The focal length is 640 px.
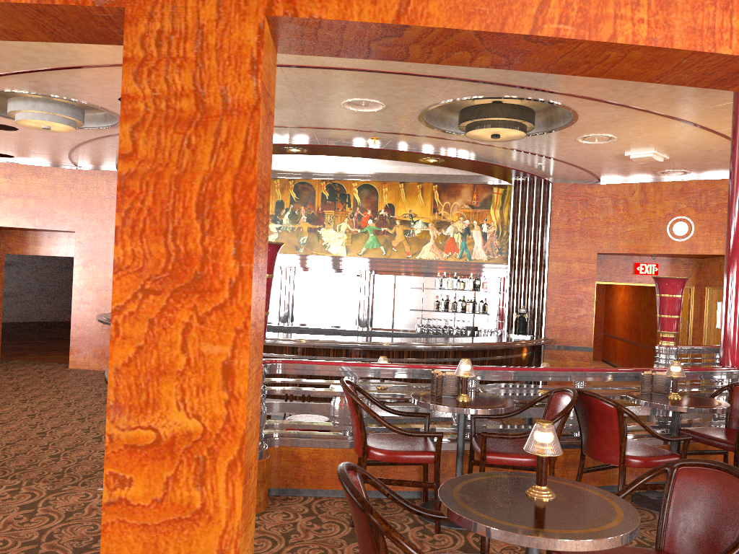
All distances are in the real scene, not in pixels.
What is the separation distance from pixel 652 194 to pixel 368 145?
4.65 meters

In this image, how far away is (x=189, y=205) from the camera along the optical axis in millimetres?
1559

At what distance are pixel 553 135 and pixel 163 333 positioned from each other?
22.0ft

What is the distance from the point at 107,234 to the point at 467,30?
10.9 metres

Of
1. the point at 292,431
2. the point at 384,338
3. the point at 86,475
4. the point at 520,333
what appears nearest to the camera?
the point at 292,431

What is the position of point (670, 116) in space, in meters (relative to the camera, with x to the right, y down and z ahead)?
(3.00, -1.69, 6.37)

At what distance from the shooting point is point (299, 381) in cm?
421

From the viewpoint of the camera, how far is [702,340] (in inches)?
408

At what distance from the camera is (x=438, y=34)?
1.63m

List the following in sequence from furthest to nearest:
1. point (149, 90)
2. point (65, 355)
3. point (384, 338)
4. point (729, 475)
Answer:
point (65, 355) > point (384, 338) > point (729, 475) > point (149, 90)

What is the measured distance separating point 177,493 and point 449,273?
374 inches

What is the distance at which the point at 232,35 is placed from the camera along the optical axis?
156cm

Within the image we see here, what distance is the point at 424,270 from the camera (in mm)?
10917

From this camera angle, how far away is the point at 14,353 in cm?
1341

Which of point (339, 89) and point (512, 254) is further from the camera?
point (512, 254)

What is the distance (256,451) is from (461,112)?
558cm

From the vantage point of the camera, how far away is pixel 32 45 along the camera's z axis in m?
5.23

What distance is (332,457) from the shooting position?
13.7 ft

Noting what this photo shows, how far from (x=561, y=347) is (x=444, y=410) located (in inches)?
284

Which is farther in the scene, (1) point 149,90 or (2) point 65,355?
(2) point 65,355

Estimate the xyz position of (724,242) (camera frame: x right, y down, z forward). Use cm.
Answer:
(515, -63, 930)

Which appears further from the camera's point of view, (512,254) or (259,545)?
(512,254)

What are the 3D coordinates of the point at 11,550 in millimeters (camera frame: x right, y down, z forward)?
(-1770, 1309, 3161)
